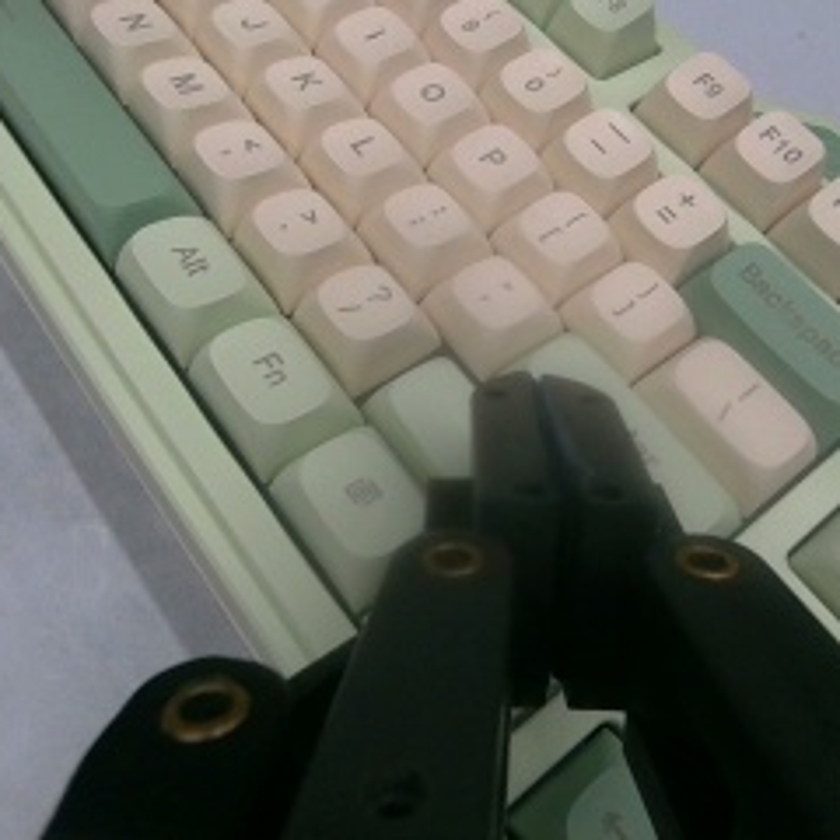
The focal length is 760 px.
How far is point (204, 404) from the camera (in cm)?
11.8
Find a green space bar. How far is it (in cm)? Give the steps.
Position in the image: (92, 155)
Edges: (19, 137), (99, 80)
Apparent size = sqrt((99 - 19)^2 + (137 - 80)^2) = 98 px
True size: about 1.7 cm
Distance = focal length * true size / apparent size = 760 * 1.7 / 98 = 13.2 cm
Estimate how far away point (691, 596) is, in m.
0.07
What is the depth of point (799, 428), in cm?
11.8
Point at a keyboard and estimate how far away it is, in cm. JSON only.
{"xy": [334, 204], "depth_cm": 13.4}
